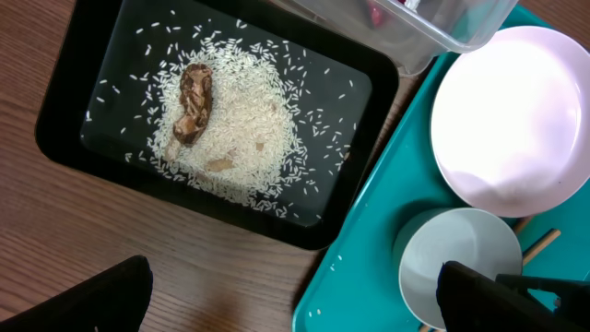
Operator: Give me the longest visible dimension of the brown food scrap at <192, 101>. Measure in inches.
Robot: around 2.9 in
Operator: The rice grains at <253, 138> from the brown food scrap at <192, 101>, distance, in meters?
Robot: around 0.065 m
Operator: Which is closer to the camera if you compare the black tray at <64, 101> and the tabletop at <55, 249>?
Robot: the black tray
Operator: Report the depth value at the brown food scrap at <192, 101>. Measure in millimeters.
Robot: around 261 mm
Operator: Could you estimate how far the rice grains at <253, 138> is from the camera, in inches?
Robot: around 11.4 in
